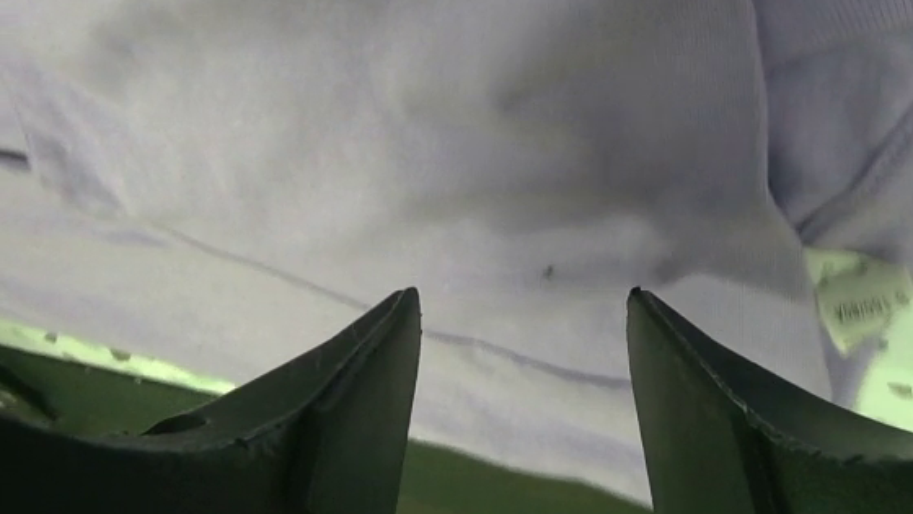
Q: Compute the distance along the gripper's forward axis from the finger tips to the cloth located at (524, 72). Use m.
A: 0.023 metres.
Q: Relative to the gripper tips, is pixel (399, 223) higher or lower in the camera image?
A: Higher.
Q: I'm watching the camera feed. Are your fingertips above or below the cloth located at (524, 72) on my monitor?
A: Below.
